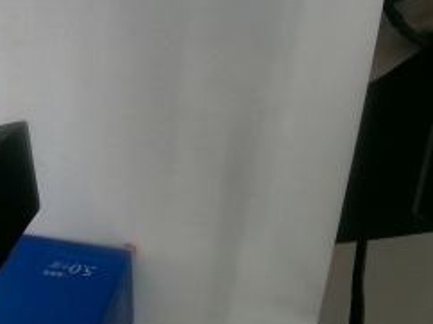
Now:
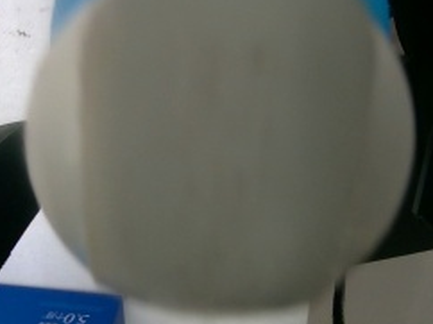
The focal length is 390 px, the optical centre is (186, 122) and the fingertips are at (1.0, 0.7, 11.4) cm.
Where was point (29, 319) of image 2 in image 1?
[34, 267]
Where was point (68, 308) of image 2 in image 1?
[75, 259]
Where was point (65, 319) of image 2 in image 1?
[71, 269]
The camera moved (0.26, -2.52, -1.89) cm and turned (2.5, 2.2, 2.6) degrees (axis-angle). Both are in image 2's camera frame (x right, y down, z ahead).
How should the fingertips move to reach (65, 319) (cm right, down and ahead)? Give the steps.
In image 1: (71, 269)
Lens distortion: small
With the camera's turn undone = (71, 269) rotated by (-2.5, -2.2, -2.6) degrees = (60, 296)
Parallax in y = 296 - 319 = -23 px
Pixels from centre = 296 - 122 = 174 px
Depth = (focal length * move down - pixels from centre * move ahead) / parallax = (390 * (-2.52) - 174 * (-1.89)) / (-23) = (-982.8 - (-328.86)) / (-23) = -653.94 / (-23) = 28.4 cm
Right of the camera ~ -8.9 cm
Down from the camera ~ 14.5 cm
From the fingertips = (right, down, depth) - fingertips = (-8.9, 14.5, 28.4) - (1.0, 0.7, 11.4) = (-9.9, 13.8, 17.0) cm
Between the fingers? no
